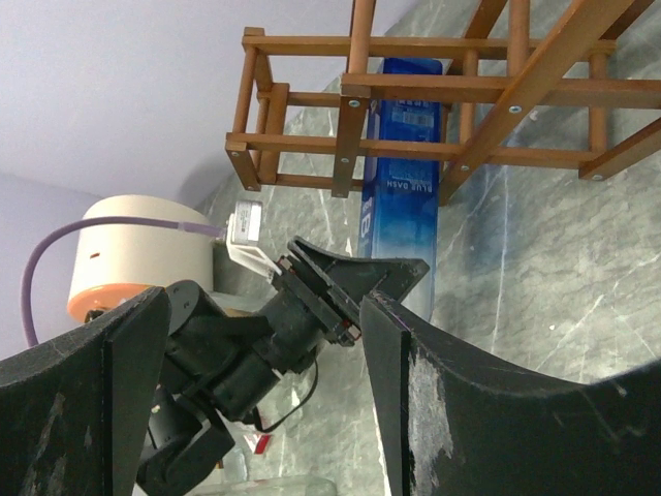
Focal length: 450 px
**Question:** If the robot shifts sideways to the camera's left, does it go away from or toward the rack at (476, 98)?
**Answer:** away from

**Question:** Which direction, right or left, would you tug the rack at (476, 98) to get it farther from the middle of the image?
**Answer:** right

